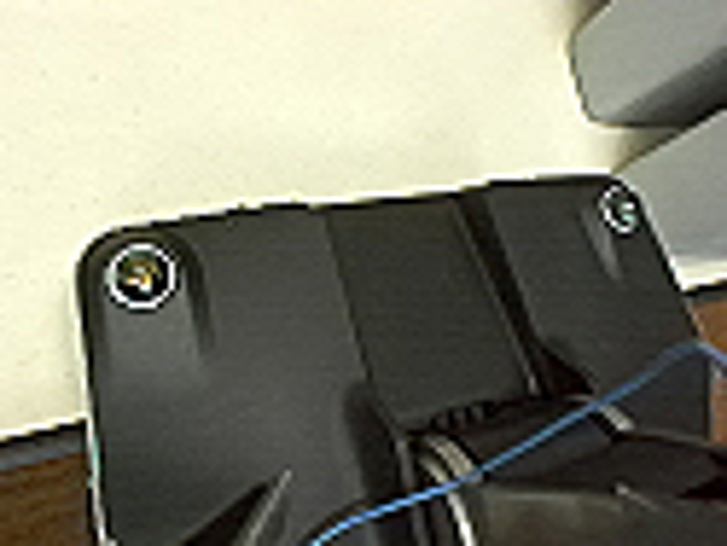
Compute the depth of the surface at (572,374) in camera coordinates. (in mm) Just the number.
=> 535
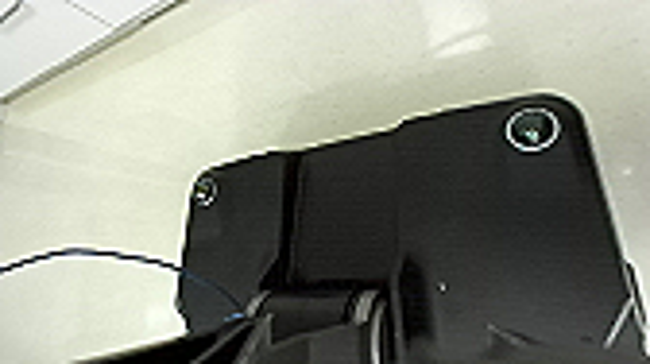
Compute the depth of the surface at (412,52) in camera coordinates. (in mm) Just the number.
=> 818
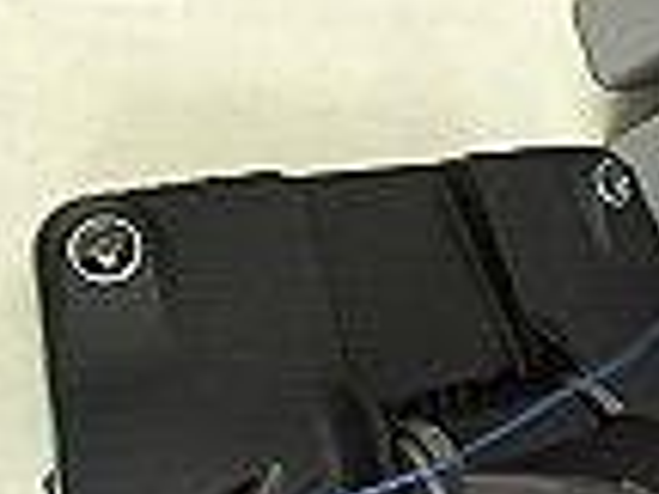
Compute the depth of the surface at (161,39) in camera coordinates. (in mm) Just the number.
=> 803
